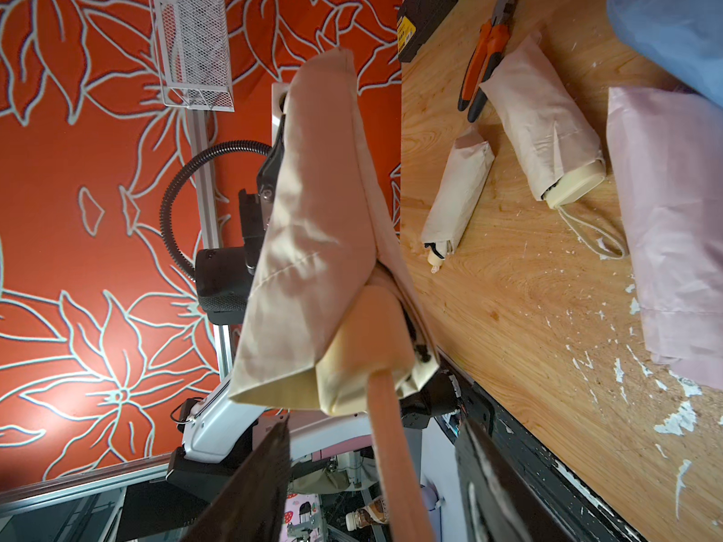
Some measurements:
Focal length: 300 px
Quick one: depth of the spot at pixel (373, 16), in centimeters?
66.4 centimeters.
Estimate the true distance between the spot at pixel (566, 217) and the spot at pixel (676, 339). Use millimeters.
140 millimeters.
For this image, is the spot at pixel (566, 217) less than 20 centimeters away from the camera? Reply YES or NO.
NO.
